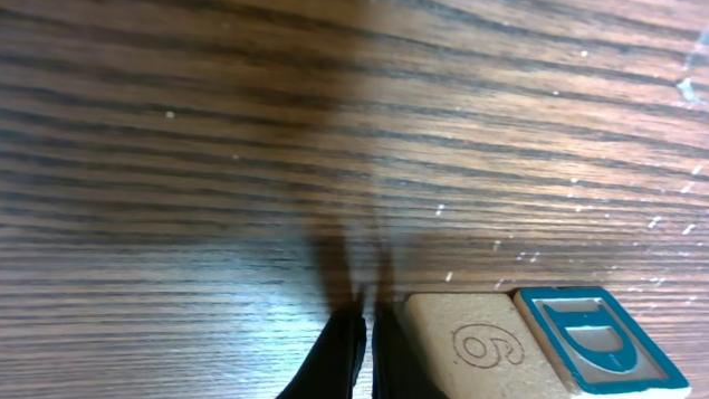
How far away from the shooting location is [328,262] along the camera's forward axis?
0.271ft

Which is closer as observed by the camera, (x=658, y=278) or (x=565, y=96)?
(x=565, y=96)

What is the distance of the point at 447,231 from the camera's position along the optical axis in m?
0.082

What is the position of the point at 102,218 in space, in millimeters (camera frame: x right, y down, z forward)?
(-47, 4, 67)

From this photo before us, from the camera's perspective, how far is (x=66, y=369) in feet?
0.300

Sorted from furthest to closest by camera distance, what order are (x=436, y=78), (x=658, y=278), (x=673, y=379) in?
(x=658, y=278) → (x=673, y=379) → (x=436, y=78)

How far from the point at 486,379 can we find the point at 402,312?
25mm

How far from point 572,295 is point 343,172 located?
0.076 meters

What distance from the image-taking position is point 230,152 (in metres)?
0.063

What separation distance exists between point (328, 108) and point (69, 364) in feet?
0.304

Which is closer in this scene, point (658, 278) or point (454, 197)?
point (454, 197)

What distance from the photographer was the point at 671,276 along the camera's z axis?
0.351 feet

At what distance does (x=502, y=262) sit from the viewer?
0.092 meters

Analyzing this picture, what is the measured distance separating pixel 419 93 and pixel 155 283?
0.067m

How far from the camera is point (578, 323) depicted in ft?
0.301

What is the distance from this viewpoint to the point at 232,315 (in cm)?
8.9

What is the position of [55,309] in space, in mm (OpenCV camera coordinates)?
(-65, 24, 79)

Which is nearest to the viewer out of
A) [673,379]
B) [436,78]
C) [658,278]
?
[436,78]

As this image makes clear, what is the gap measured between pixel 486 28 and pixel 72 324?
105 millimetres

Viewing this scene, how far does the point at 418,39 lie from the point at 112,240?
0.068m

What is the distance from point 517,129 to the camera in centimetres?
6.9

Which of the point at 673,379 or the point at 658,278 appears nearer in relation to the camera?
the point at 673,379

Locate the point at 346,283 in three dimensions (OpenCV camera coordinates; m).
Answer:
(-0.002, 0.020, 0.088)
